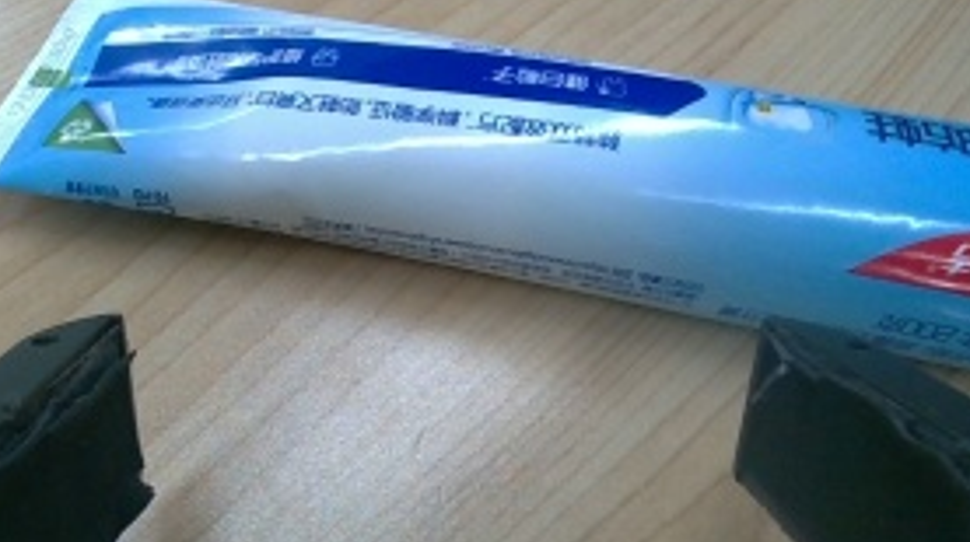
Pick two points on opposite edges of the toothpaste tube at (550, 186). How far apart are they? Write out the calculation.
Real size ≈ 3.5 cm
Edges: (534, 279), (572, 62)
Size in the image = √((572 − 534)² + (279 − 62)²) = 220 px
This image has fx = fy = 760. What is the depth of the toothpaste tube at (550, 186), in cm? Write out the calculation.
Depth = focal length × real size ÷ size in the image = 760 × 3.5 ÷ 220 = 12.1 cm
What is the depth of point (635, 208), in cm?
11.6
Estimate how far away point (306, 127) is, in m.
0.123
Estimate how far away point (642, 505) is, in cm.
12.3
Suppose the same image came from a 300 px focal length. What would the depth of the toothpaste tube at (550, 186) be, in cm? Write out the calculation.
Depth = focal length × real size ÷ size in the image = 300 × 3.5 ÷ 220 = 4.8 cm
